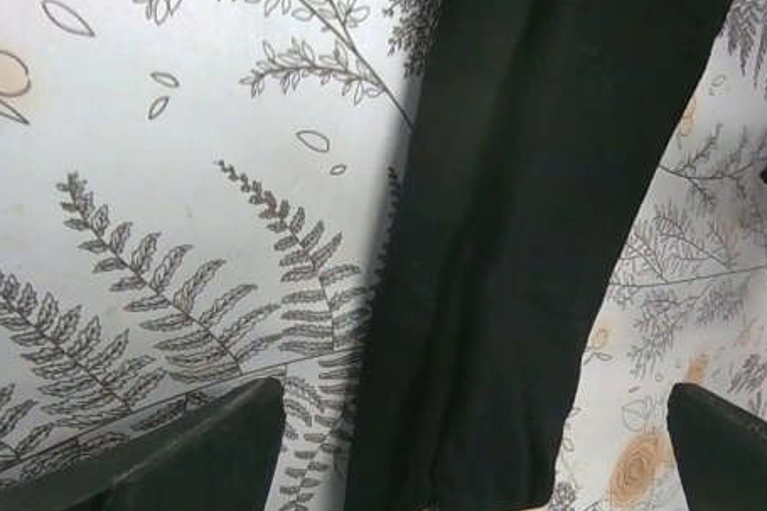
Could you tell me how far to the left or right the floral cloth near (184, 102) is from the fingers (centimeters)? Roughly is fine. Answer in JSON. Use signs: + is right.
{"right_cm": -6}
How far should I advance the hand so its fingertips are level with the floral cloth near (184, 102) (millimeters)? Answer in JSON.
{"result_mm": 33}
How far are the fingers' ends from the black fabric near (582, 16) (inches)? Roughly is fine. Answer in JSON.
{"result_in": 4}
